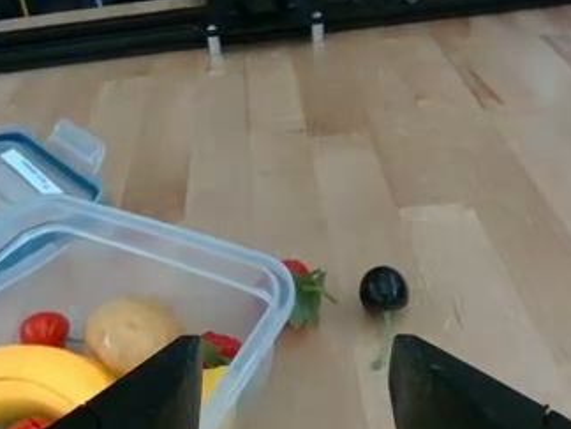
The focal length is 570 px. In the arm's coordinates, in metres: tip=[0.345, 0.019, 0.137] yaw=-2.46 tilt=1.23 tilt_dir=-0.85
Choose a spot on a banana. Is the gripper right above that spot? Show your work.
Banana: pixel (14, 378)
Where the gripper would land: below the image
Gap right in the image ≈ -0.131 m
Gap up in the image ≈ 0.094 m
Image right, in the arm's axes = (cos(yaw), sin(yaw)) = (cos(-2.46), sin(-2.46)) = (-0.777, -0.630)
Image up, in the arm's axes = (-sin(yaw), cos(yaw)) = (0.630, -0.777)
Move = gap right × image right + gap up × image up = -0.131 × (-0.777, -0.630) + 0.094 × (0.630, -0.777) = (0.161, 0.009) m
Goal = tip + move = (0.345, 0.019) + (0.161, 0.009) = (0.506, 0.028) m
Length of the move = √(0.161² + 0.009²) = 0.161 m
Lined up (within 0.02 m)? 0.161 ≥ 0.02, so no
